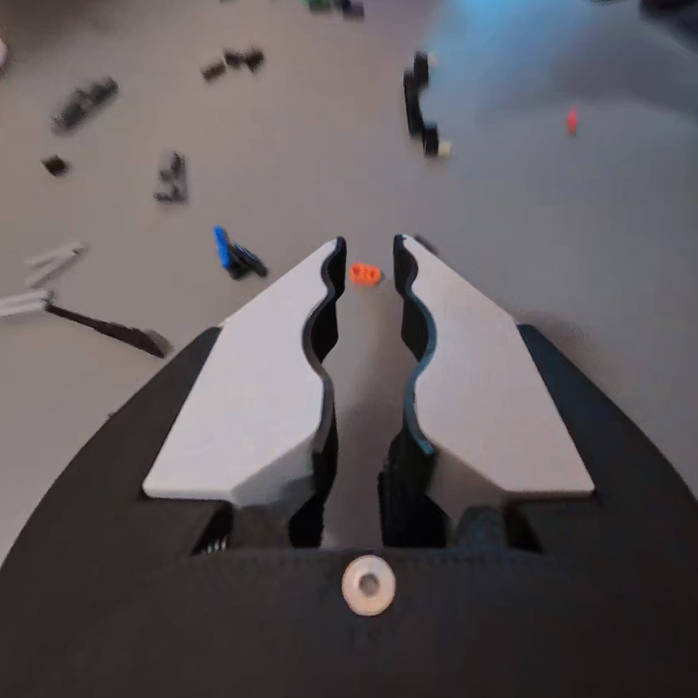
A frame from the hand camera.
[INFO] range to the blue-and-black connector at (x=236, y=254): 21.5 cm
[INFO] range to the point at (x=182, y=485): 6.9 cm
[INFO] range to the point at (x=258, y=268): 21.4 cm
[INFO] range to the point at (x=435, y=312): 9.7 cm
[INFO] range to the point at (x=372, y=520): 18.9 cm
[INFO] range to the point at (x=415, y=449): 7.4 cm
